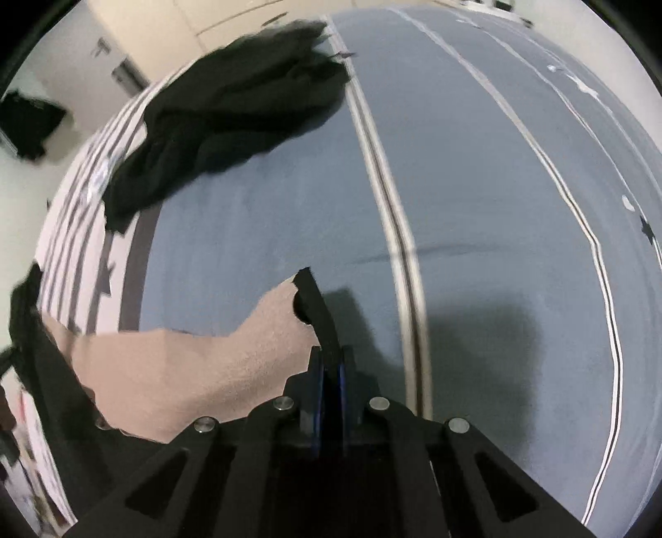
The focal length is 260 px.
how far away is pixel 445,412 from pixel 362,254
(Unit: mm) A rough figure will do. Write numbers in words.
one hundred eighteen millimetres
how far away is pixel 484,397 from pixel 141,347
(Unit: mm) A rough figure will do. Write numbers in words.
two hundred seventy-seven millimetres
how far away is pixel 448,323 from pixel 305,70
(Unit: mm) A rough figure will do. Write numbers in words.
two hundred ninety-seven millimetres
